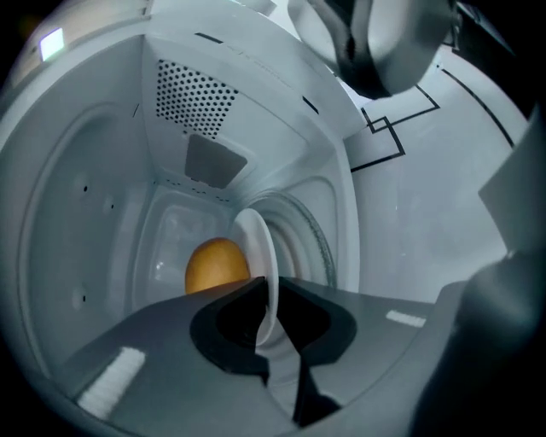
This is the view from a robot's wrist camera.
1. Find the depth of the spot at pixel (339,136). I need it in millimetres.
About 125 mm.
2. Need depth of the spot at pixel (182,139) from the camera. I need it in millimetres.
About 108 mm.
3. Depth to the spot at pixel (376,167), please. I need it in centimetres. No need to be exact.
About 12 cm.
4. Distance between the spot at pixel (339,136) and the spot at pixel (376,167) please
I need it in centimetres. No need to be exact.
About 6 cm.
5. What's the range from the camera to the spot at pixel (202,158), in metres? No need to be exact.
About 0.14 m.
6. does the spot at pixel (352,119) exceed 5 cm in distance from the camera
Yes.
